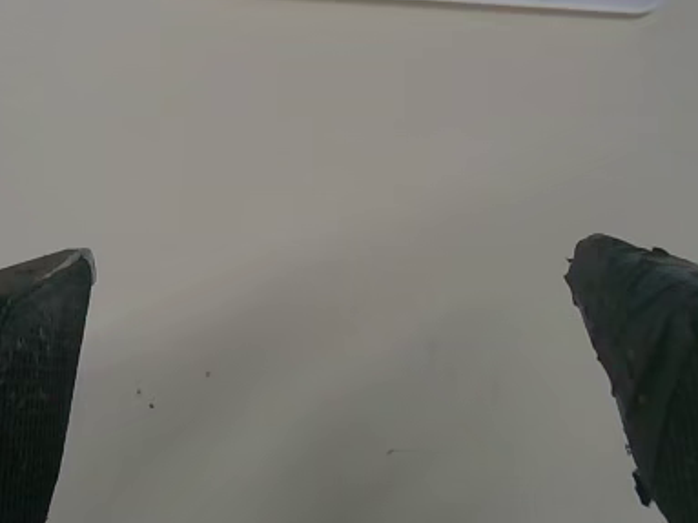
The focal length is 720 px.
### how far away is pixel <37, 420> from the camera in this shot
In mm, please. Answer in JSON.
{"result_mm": 78}

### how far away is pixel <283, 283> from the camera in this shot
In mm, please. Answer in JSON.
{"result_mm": 188}

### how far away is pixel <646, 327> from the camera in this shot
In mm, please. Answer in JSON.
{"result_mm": 87}

